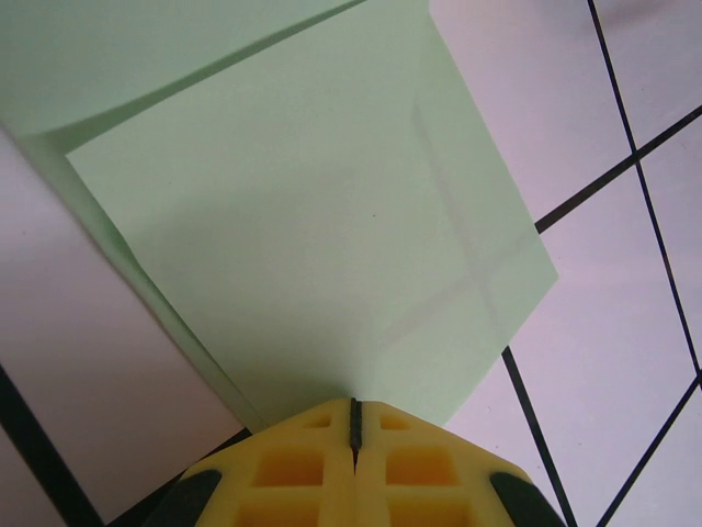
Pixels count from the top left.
Depth-wise, along the approach, the paper at (318, 202) lies in front of the fingers by 2.3 cm.
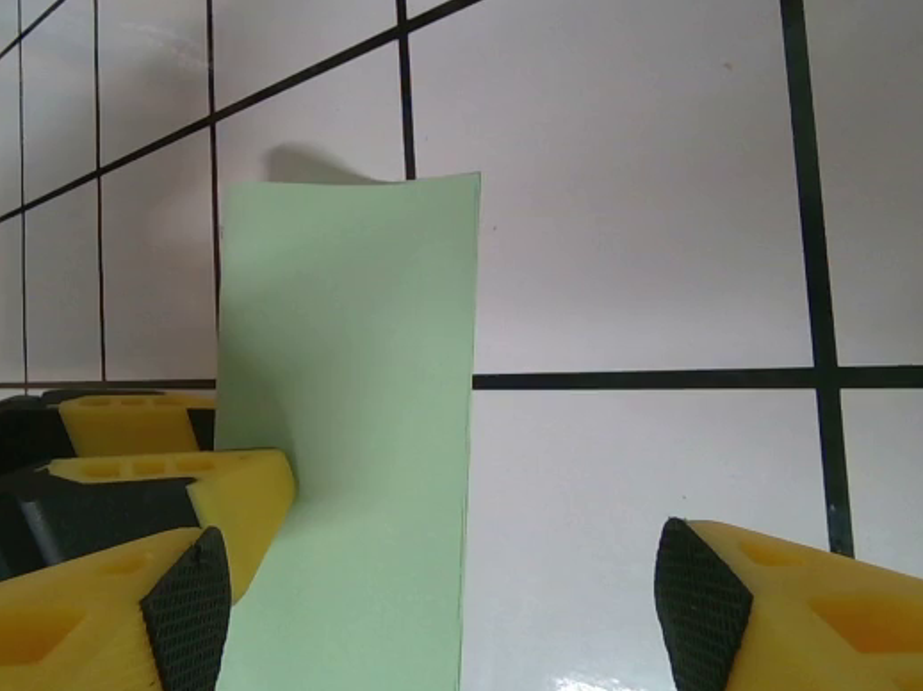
Depth-wise, along the approach, the mint-green paper at (346, 278) lies in front of the fingers by 12.7 cm.
